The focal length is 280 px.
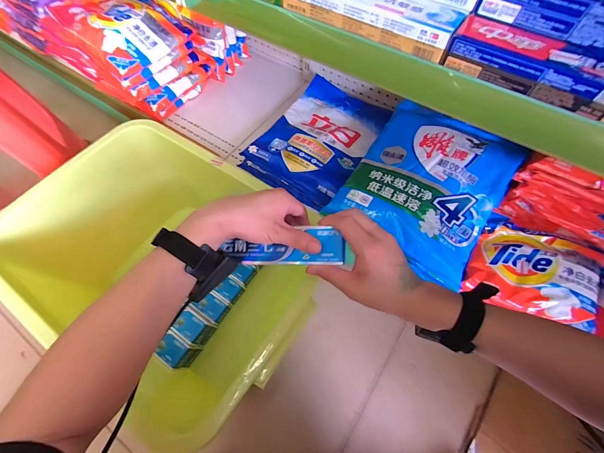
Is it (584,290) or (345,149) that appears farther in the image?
(345,149)

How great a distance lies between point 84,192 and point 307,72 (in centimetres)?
62.9

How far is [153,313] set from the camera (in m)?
0.272

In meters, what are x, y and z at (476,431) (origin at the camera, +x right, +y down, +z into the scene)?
(0.337, 0.395, 0.541)

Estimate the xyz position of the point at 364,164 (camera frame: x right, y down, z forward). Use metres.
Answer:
(0.125, -0.124, 0.555)

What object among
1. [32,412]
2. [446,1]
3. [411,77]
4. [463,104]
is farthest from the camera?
[411,77]

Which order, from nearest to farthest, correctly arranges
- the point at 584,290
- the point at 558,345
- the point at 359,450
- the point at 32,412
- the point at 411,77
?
the point at 32,412 < the point at 558,345 < the point at 584,290 < the point at 359,450 < the point at 411,77

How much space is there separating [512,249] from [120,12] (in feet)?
3.286

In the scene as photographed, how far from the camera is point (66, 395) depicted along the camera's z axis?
22.4cm

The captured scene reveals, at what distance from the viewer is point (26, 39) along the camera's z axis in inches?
35.47

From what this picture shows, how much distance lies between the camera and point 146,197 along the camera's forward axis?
24.00 inches

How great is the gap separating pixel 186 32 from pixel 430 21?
66.1cm

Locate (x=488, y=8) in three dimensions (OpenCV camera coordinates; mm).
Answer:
(188, -221, 283)

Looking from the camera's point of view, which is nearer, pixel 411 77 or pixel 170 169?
pixel 170 169

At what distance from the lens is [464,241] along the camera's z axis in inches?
19.23

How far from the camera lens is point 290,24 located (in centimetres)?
104.4

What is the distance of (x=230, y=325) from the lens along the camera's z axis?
0.620 metres

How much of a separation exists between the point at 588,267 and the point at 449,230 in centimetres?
21.0

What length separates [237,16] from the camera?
3.632 ft

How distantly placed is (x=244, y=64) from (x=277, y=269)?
0.649 metres

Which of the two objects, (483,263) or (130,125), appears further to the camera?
(130,125)

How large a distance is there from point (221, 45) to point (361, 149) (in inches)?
19.36

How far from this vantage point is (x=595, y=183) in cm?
45.2
